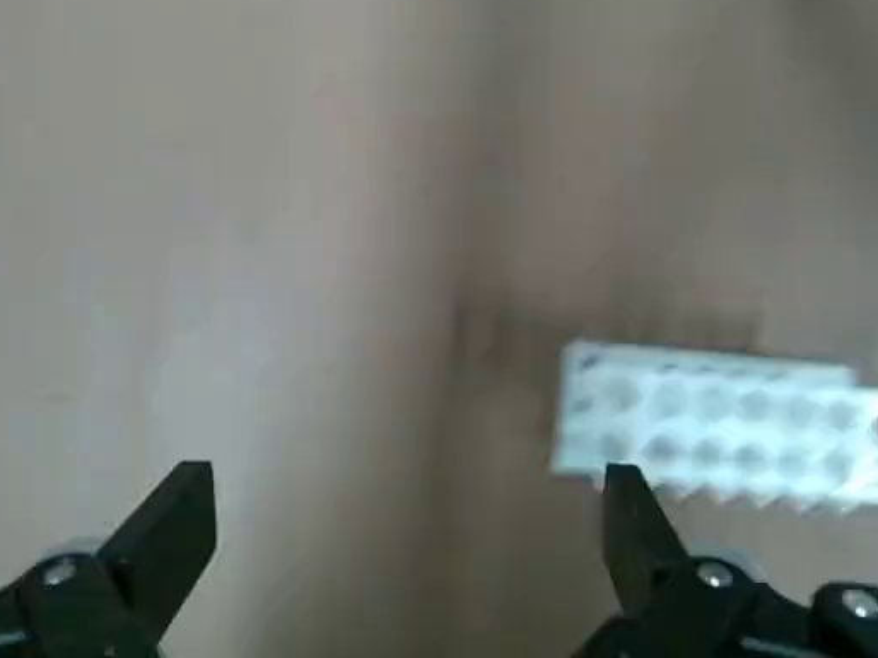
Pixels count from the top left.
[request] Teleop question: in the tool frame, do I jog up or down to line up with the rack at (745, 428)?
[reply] Down.
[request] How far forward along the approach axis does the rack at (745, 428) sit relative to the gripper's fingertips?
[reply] 28.5 centimetres.
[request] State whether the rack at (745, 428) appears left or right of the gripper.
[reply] Right.
